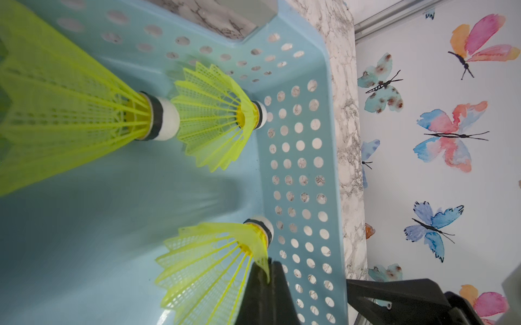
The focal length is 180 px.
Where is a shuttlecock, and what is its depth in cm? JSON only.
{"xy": [221, 117], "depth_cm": 15.3}
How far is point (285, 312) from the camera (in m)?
0.062
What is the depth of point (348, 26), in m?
0.456
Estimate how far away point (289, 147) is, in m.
0.172
